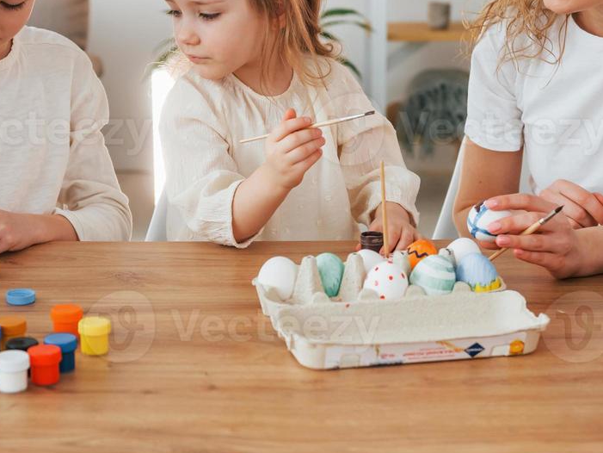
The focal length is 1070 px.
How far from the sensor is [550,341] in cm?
116

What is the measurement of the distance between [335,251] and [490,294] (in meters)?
0.34

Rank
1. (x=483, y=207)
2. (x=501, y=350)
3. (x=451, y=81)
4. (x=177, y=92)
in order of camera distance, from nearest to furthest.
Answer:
1. (x=501, y=350)
2. (x=483, y=207)
3. (x=177, y=92)
4. (x=451, y=81)

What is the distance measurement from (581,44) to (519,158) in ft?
0.74

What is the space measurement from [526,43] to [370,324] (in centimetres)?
87

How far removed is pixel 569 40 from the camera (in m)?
1.78

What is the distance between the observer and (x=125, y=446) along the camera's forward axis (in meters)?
0.90

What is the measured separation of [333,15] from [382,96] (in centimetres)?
50

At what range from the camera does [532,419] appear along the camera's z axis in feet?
3.21

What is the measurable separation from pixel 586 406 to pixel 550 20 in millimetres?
934

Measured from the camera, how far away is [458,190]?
184 centimetres

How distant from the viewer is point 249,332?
1.15 metres

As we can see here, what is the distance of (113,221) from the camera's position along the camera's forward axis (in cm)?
177

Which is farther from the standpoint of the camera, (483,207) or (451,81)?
(451,81)

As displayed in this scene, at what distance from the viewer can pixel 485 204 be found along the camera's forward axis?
1382 mm

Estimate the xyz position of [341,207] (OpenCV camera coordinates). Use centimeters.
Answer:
(6, -3, 177)

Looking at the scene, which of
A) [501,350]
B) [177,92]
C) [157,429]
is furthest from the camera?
[177,92]

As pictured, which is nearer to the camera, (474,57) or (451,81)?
(474,57)

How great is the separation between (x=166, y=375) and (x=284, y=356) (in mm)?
126

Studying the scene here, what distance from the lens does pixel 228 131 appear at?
1732mm

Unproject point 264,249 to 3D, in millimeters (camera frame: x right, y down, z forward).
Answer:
(-51, 31, 1463)

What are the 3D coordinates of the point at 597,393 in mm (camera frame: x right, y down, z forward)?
(271, 152, 1039)

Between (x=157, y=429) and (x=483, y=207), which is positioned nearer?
(x=157, y=429)
